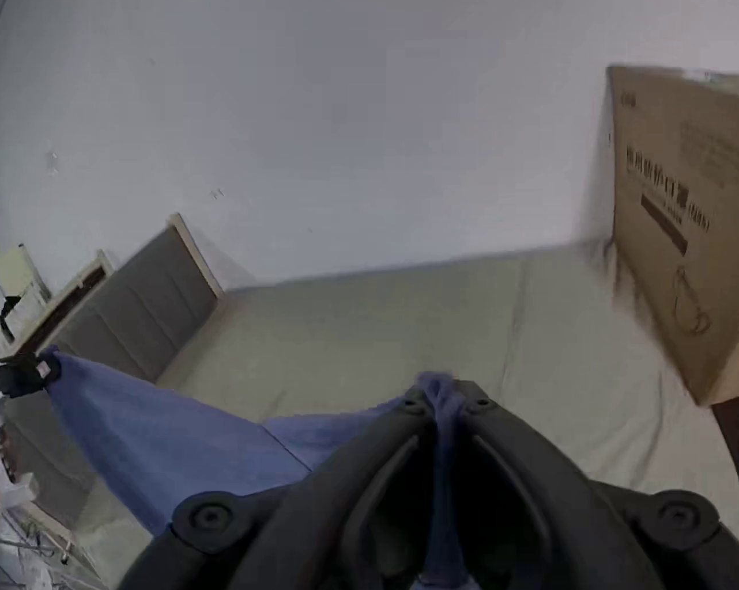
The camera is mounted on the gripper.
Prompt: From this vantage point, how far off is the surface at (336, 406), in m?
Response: 0.690 m

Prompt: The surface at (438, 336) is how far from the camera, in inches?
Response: 29.2 in

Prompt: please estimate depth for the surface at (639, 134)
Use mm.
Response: 461 mm

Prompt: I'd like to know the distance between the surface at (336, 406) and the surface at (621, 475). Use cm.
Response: 55.5 cm

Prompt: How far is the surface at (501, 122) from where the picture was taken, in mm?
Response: 688 mm

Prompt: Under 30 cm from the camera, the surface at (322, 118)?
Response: nope

